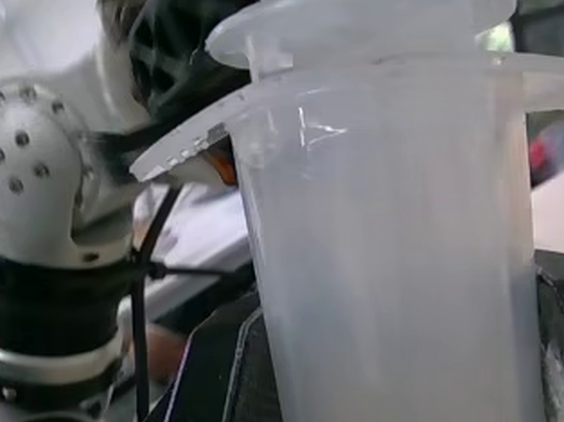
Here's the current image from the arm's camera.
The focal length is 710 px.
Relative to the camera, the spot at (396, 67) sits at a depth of 7.4 centimetres.
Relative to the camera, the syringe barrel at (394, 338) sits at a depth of 7.7 centimetres.
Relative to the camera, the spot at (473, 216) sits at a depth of 7.6 centimetres.
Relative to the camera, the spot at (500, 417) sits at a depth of 7.7 centimetres.
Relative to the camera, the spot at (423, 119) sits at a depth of 7.4 centimetres.
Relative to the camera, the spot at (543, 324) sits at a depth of 8.0 centimetres.
